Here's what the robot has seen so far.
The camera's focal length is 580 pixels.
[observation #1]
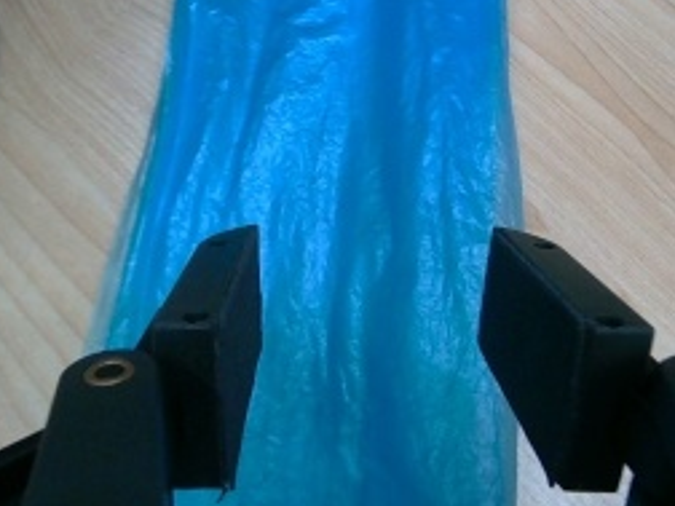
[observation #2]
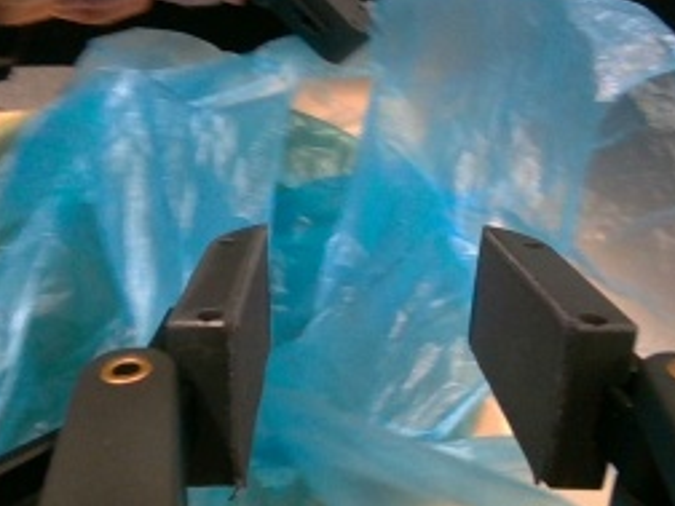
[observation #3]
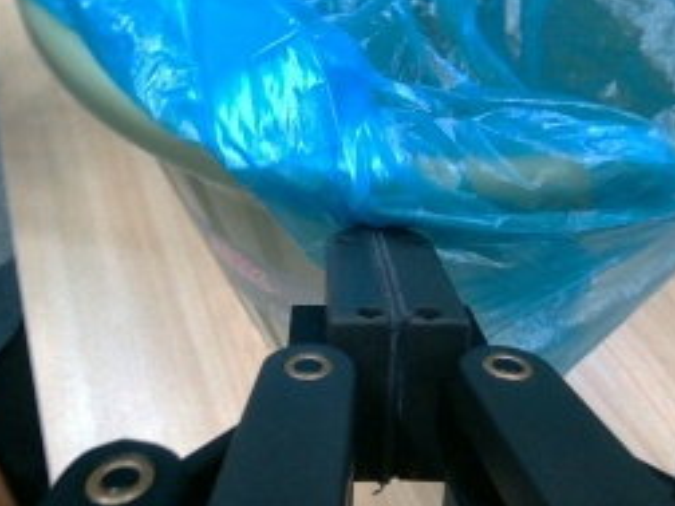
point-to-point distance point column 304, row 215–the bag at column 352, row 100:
2 cm
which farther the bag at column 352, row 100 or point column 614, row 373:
point column 614, row 373
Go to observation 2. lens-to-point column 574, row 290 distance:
9 cm
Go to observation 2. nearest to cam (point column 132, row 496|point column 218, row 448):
point column 132, row 496
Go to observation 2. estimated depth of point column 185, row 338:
7 cm
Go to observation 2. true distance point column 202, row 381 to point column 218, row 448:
1 cm
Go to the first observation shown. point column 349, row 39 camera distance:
19 cm
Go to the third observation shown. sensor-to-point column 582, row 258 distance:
13 cm
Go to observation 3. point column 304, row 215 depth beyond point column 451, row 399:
3 cm
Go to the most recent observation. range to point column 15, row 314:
35 cm
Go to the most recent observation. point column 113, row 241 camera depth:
33 cm
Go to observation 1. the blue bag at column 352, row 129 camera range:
18 cm
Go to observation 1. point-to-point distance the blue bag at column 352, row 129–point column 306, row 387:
8 cm
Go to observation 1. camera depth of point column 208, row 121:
17 cm
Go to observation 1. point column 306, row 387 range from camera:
15 cm
